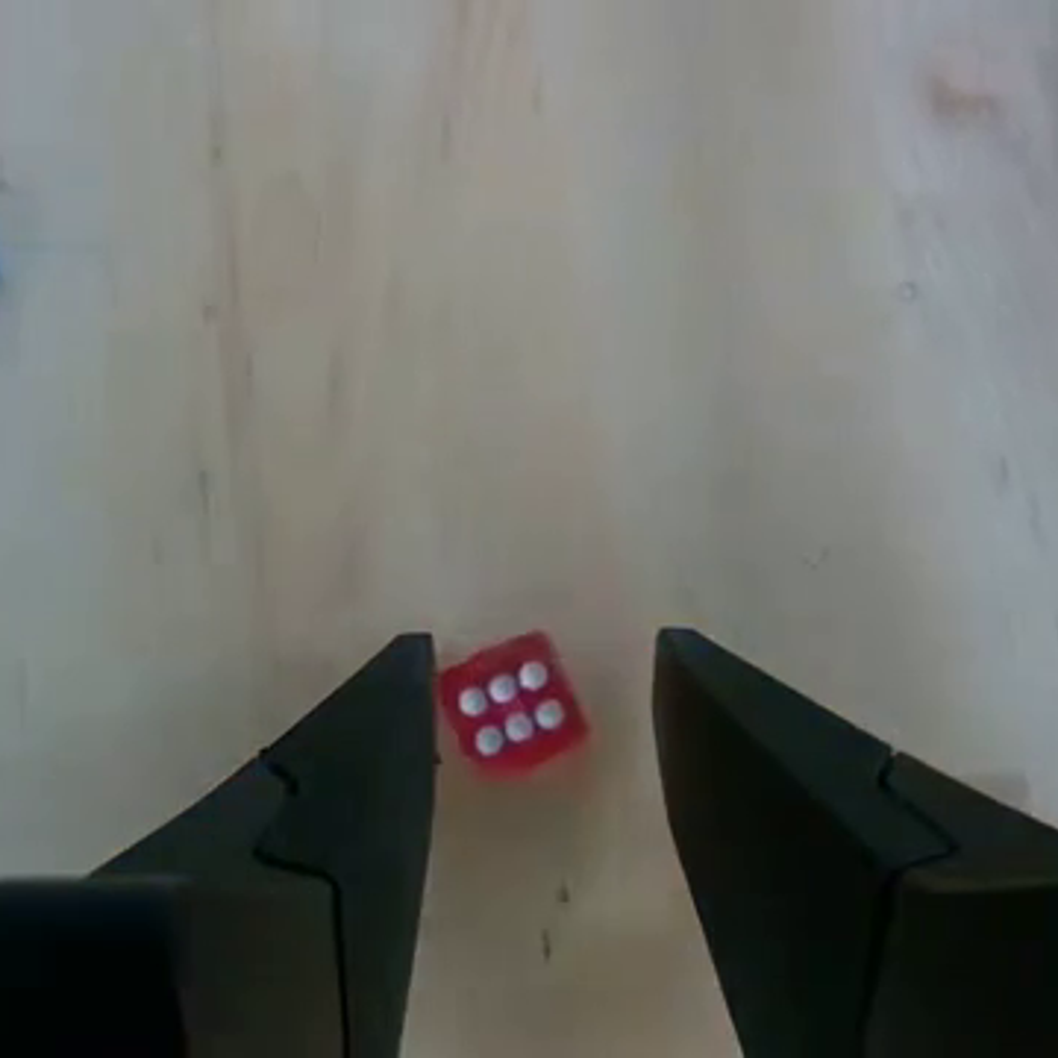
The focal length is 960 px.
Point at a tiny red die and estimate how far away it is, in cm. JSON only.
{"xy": [512, 706], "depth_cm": 11.5}
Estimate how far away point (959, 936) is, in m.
0.05
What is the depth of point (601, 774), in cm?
11.8
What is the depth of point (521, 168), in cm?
13.0
